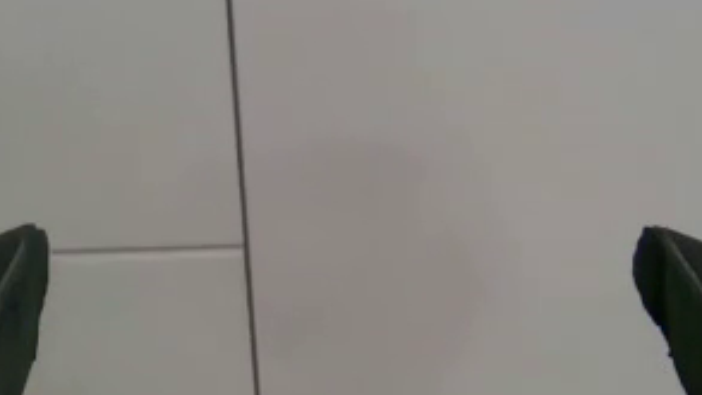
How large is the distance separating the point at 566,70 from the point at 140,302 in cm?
22.9

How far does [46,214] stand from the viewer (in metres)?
0.357

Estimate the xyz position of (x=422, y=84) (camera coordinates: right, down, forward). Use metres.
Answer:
(0.030, -0.048, 0.347)

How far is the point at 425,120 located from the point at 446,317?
11.5 cm

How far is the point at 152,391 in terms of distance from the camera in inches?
16.52

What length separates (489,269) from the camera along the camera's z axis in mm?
403

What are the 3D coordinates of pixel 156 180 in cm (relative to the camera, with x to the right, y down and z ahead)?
(-8.9, -0.7, 35.6)

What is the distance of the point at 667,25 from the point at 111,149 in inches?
9.56

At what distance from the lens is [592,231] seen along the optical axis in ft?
1.303

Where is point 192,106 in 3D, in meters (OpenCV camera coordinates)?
(-0.069, -0.039, 0.340)

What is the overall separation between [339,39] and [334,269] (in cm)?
11.8

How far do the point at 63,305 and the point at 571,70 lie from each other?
0.264 meters

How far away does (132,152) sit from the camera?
1.138 ft

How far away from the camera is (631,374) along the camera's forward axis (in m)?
0.450

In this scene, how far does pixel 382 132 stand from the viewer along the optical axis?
1.169ft

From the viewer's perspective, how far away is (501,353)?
1.419ft

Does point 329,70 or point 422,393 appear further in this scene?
point 422,393

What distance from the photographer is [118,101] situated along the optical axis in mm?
334

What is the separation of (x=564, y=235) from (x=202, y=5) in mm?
205
